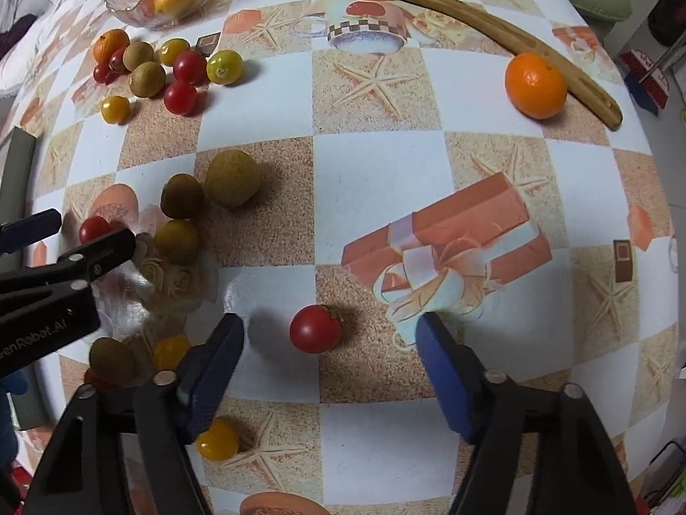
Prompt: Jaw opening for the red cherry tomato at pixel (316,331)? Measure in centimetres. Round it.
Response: 2 centimetres

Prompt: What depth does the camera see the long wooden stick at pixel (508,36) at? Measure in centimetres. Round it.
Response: 13 centimetres

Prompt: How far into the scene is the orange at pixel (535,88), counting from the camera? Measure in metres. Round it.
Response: 0.11 metres

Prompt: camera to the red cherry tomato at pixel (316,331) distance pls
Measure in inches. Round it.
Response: 4 inches

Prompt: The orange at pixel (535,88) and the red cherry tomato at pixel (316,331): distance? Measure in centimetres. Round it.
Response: 16 centimetres

